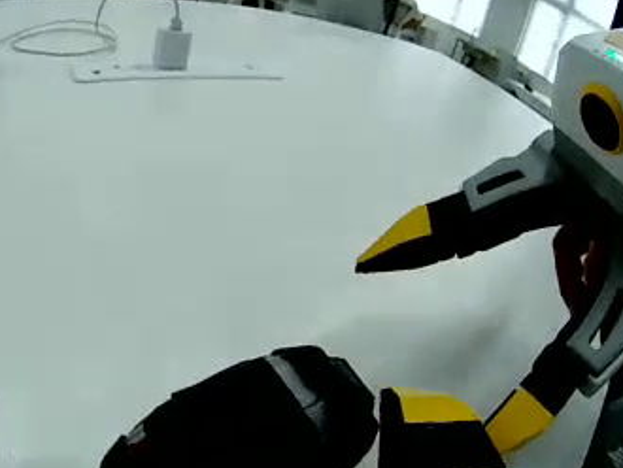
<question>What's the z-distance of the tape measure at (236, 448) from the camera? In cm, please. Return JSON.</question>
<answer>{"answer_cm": 8.3}</answer>
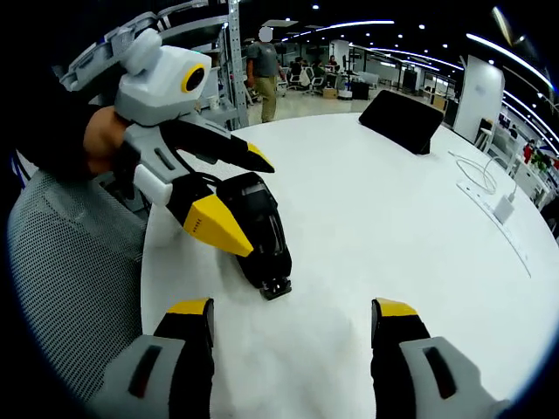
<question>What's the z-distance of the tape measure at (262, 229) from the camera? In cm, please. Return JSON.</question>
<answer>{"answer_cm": 13.5}</answer>
